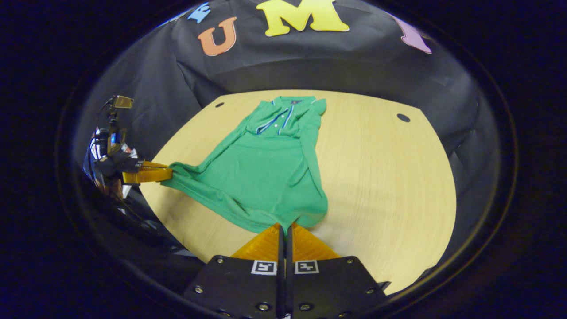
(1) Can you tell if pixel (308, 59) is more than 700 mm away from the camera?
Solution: nope
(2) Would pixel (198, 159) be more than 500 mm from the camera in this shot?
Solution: nope
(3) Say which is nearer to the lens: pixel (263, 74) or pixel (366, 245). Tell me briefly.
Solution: Of pixel (263, 74) and pixel (366, 245), the shallower in depth is pixel (366, 245).
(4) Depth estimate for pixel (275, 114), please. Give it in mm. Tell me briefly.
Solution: From where the picture was taken, pixel (275, 114) is about 439 mm away.
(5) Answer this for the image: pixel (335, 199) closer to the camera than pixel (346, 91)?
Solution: yep
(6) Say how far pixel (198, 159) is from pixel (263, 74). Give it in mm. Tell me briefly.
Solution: The real-world distance between pixel (198, 159) and pixel (263, 74) is approximately 534 mm.
